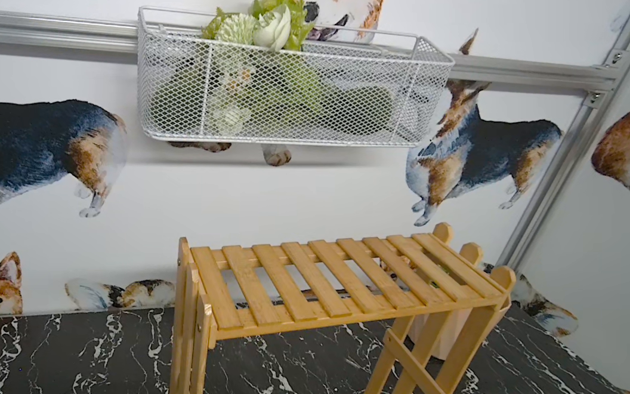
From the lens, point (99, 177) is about 55.2 cm away.
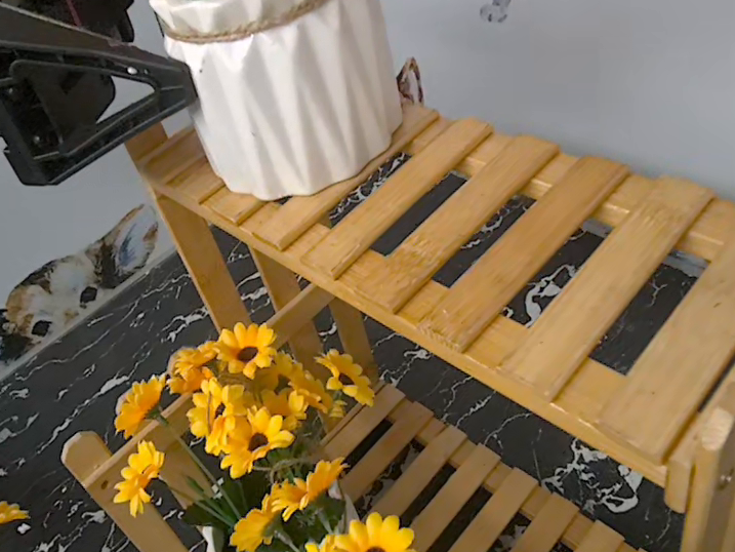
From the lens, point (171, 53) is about 26.6 cm away.
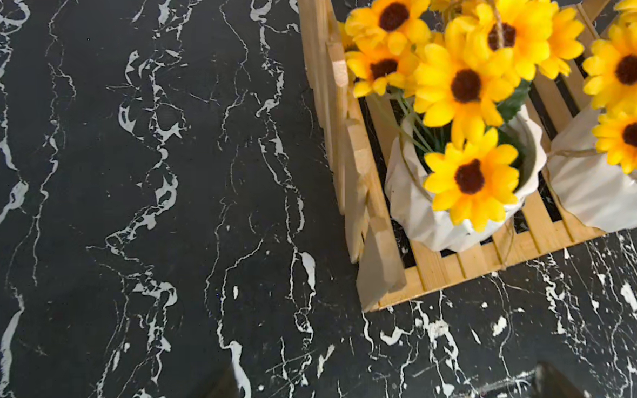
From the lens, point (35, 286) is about 29.7 cm away.
